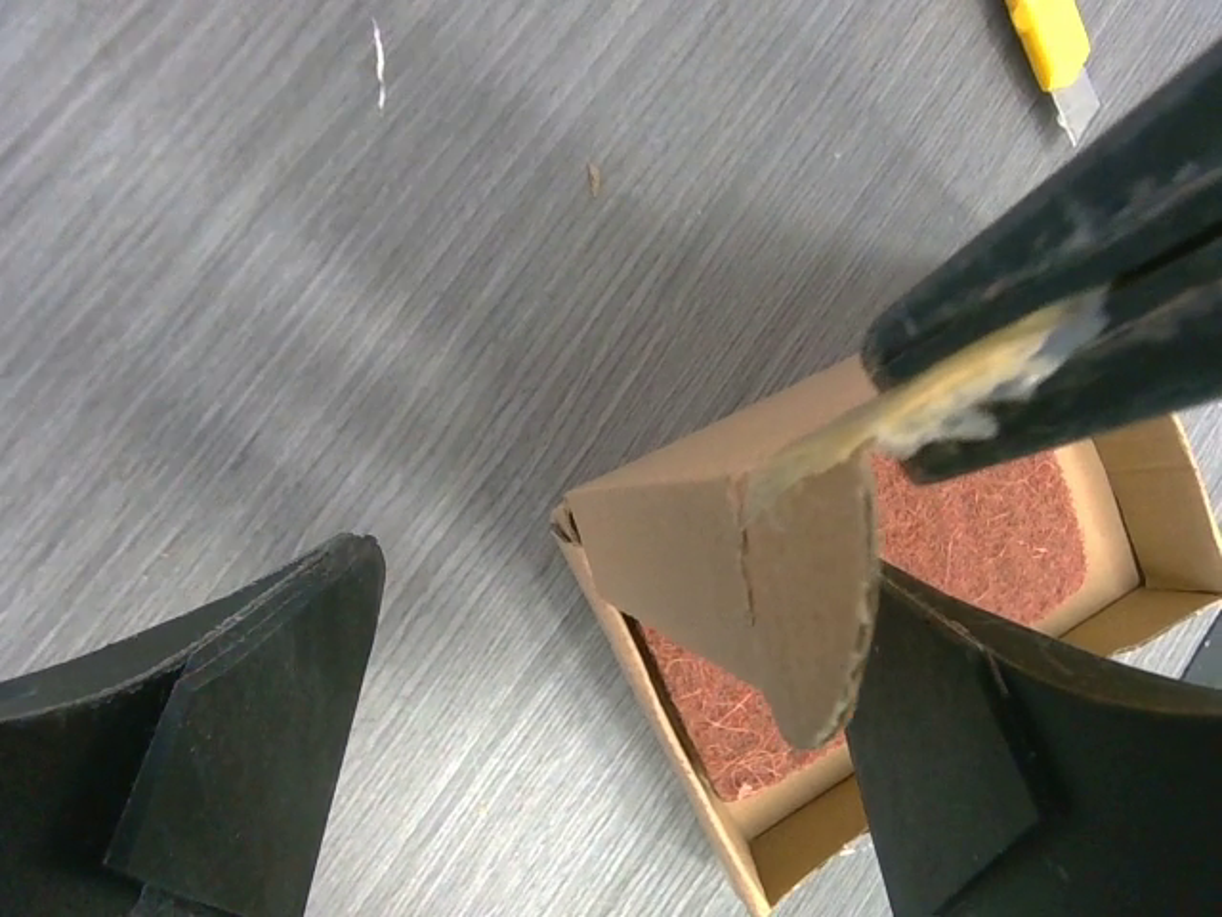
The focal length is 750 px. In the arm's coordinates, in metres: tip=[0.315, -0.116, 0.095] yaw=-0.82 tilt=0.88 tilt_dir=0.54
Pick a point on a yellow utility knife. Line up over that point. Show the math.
Yellow utility knife: at (1051, 27)
Going straight down, the gripper lands at: (533, 516)
Offset right in the picture ≈ 0.178 m
Offset up in the picture ≈ 0.165 m
Picture right, in the arm's axes = (cos(yaw), sin(yaw)) = (cos(-0.82), sin(-0.82)) = (0.682, -0.731)
Picture up, in the arm's axes = (-sin(yaw), cos(yaw)) = (0.731, 0.682)
Move = offset right × picture right + offset up × picture up = 0.178 × (0.682, -0.731) + 0.165 × (0.731, 0.682) = (0.242, -0.018) m
New position = tip + move = (0.315, -0.116) + (0.242, -0.018) = (0.557, -0.134) m
Length of the move = √(0.242² + (-0.018)²) = 0.243 m
Lined up before the move (within 0.02 m)? 0.243 ≥ 0.02, so no
